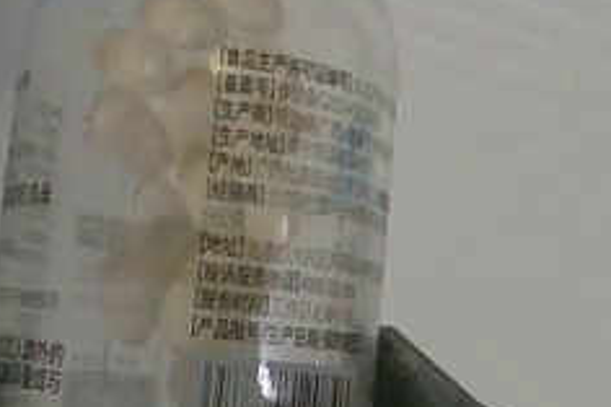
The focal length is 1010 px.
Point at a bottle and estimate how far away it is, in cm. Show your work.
Position in the image: (200, 143)
Edge pixels: (8, 153), (388, 185)
Span in pixels = sqrt((388 - 8)^2 + (185 - 153)^2) = 381 px
Physical span: about 4.7 cm
Distance = focal length * physical span / span in pixels = 1010 * 4.7 / 381 = 12.5 cm
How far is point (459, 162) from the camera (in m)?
0.205
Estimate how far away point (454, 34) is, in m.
0.193
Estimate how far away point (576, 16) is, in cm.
19.0
